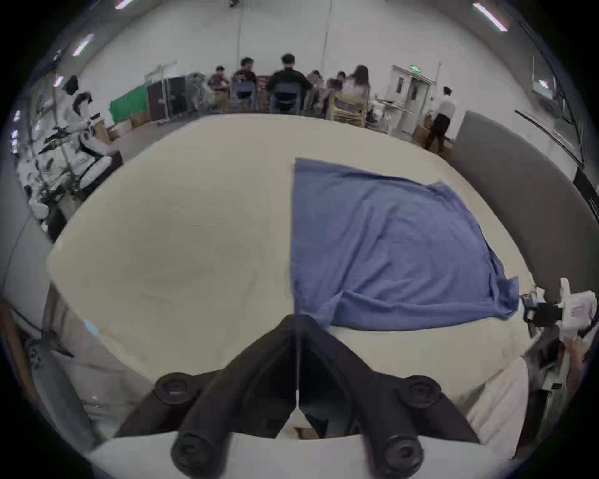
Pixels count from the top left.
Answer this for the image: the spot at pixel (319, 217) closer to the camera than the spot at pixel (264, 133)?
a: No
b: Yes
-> b
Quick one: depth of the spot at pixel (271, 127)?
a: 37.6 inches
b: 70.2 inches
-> a
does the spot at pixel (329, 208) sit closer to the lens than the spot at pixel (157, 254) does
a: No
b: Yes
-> a
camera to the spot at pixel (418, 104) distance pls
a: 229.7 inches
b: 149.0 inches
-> b
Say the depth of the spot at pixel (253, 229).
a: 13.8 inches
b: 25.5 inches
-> a
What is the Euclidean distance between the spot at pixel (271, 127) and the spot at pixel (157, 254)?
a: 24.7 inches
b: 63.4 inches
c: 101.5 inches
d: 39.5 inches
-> d
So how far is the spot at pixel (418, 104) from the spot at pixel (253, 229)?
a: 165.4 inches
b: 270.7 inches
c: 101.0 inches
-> b
